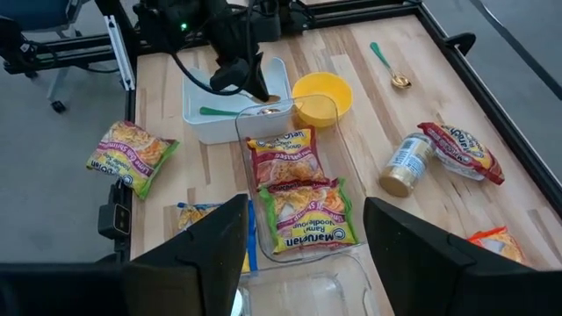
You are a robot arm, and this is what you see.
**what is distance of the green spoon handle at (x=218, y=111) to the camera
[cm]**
59.2 cm

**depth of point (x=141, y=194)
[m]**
0.495 m

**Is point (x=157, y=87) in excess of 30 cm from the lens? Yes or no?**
yes

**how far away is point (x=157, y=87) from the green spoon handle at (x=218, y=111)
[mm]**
165 mm

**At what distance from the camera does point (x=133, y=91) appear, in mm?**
630 mm

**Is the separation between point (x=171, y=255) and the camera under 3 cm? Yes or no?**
no

